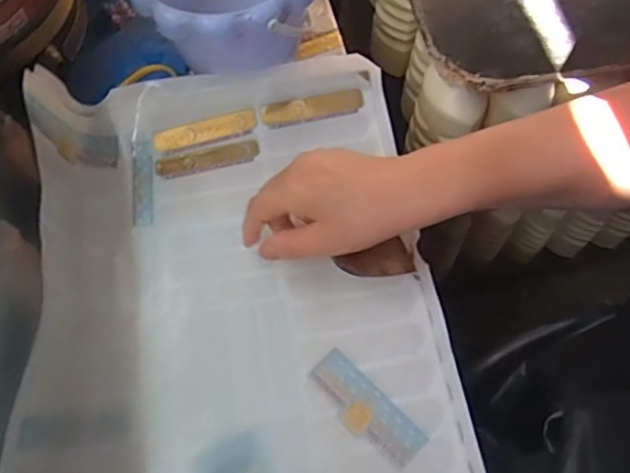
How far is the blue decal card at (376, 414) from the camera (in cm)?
40.4
